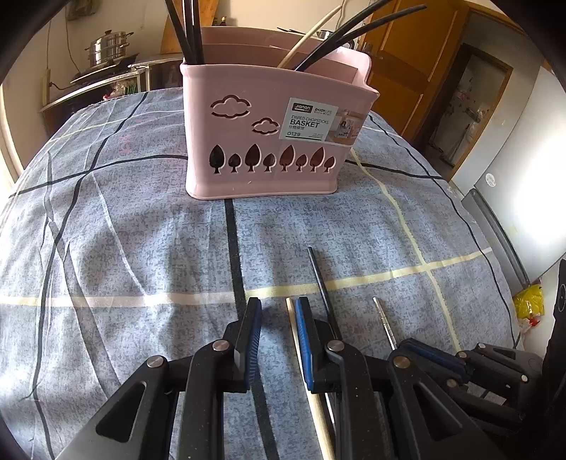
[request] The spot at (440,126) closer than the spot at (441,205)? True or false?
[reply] false
